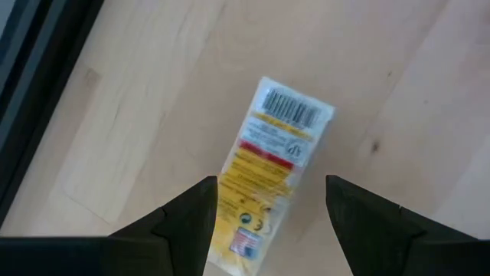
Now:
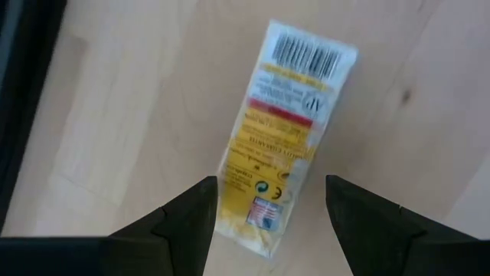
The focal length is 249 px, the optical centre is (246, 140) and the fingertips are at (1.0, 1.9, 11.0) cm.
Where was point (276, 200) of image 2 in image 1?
[258, 231]
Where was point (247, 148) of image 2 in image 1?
[235, 183]
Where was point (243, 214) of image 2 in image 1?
[227, 241]
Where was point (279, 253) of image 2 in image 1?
out of view
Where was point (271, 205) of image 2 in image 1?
[252, 236]
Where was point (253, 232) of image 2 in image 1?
[234, 259]
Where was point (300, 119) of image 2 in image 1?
[283, 162]
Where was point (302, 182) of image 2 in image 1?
[282, 217]
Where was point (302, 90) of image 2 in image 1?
[286, 137]
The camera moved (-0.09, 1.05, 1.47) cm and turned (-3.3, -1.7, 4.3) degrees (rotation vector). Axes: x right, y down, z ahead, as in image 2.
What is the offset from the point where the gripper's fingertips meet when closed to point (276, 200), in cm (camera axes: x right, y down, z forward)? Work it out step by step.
Match in image 1: (258, 231)
Lens distortion: small
Without the rotation = (258, 231) rotated by (3.3, 1.7, -4.3) degrees = (271, 214)
Disparity in y = 214 - 200 = 14 px
Pixels from centre = 214 - 140 = 74 px
Depth = (focal length * move down - pixels from centre * move ahead) / disparity = (249 * 1.05 - 74 * 1.47) / 14 = (261.45 - 108.78) / 14 = 152.67 / 14 = 10.9 cm
Right of the camera = (x - centre x) * depth / focal length = (276 - 246) * 10.9 / 249 = 1.3 cm
Down from the camera = (y - centre y) * depth / focal length = (200 - 140) * 10.9 / 249 = 2.6 cm
From the fingertips = (right, down, depth) - fingertips = (1.3, 2.6, 10.9) - (1.0, 1.9, 11.0) = (0.3, 0.7, -0.1) cm
Between the fingers? yes
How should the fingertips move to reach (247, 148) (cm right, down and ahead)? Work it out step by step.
Match in image 1: (235, 183)
Lens distortion: small
Without the rotation = (235, 183) rotated by (3.3, 1.7, -4.3) degrees = (245, 169)
Disparity in y = 169 - 148 = 21 px
Pixels from centre = 169 - 140 = 29 px
Depth = (focal length * move down - pixels from centre * move ahead) / disparity = (249 * 1.05 - 29 * 1.47) / 21 = (261.45 - 42.63) / 21 = 218.82 / 21 = 10.4 cm
Right of the camera = (x - centre x) * depth / focal length = (247 - 246) * 10.4 / 249 = 0.0 cm
Down from the camera = (y - centre y) * depth / focal length = (148 - 140) * 10.4 / 249 = 0.3 cm
From the fingertips = (right, down, depth) - fingertips = (0.0, 0.3, 10.4) - (1.0, 1.9, 11.0) = (-1.0, -1.6, -0.6) cm
Between the fingers? maybe
